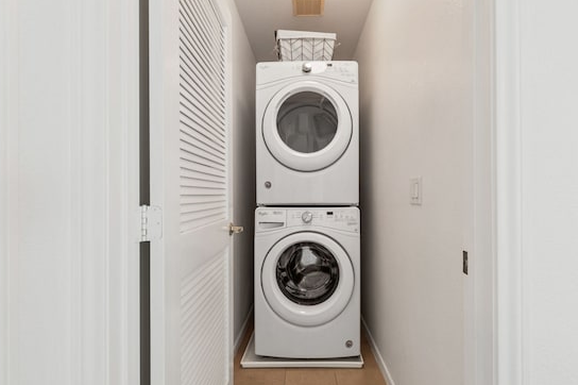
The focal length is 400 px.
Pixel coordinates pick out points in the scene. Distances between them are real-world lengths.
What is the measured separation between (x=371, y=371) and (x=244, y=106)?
192 centimetres

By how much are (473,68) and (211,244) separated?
1.02 meters

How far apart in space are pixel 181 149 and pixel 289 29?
81.6 inches

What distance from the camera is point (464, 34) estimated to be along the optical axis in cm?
85

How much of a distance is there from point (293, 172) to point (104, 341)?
5.61ft

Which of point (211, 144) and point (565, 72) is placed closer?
point (565, 72)

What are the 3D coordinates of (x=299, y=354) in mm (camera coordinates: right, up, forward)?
(60, -936, 2282)

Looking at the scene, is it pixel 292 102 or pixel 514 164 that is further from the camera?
pixel 292 102

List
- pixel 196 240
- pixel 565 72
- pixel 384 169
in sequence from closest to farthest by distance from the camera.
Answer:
pixel 565 72 → pixel 196 240 → pixel 384 169

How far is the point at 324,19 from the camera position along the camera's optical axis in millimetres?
2734

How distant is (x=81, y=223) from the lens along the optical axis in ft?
2.34

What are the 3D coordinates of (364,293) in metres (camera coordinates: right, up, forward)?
(0.55, -0.72, 2.82)

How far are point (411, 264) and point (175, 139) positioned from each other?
1.07m

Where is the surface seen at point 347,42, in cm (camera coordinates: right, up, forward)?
(47, 118, 313)

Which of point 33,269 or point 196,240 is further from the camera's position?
point 196,240

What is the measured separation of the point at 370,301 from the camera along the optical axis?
8.55ft

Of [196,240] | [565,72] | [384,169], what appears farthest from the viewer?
[384,169]

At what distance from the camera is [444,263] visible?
1240mm

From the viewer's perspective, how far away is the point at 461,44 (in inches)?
42.2

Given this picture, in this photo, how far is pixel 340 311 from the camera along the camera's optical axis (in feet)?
7.48

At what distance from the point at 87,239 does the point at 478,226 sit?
0.71 metres

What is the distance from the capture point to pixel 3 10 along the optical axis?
0.68m

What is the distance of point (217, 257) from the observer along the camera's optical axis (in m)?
1.54
